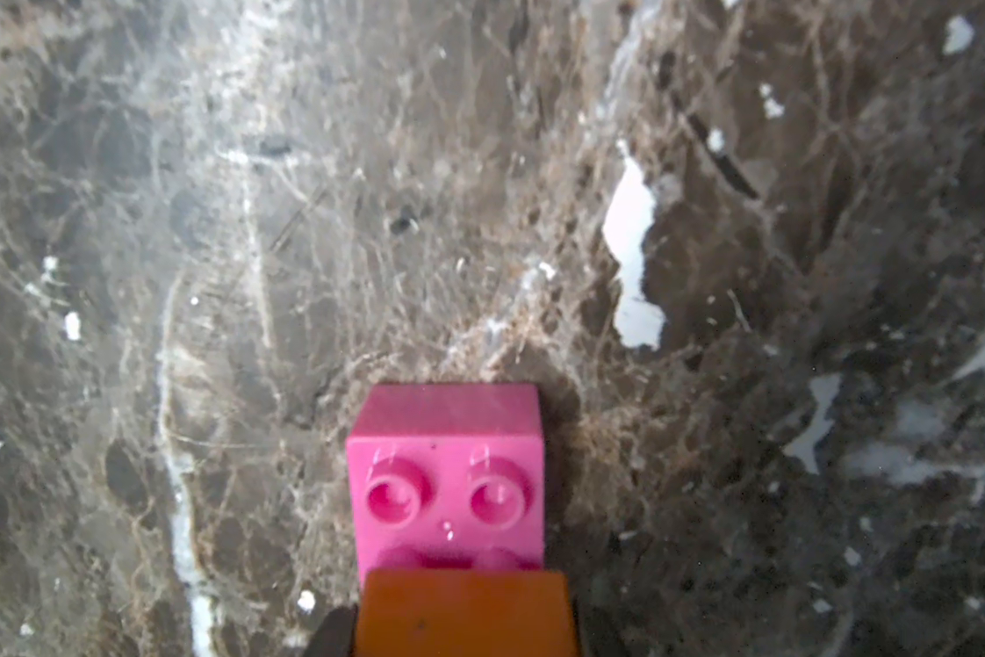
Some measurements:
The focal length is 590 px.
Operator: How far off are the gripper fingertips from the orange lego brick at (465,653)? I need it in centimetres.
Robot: 2
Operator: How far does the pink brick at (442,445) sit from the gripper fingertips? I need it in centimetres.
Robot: 3
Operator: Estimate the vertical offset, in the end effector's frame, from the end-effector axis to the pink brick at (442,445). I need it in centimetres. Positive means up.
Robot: 3
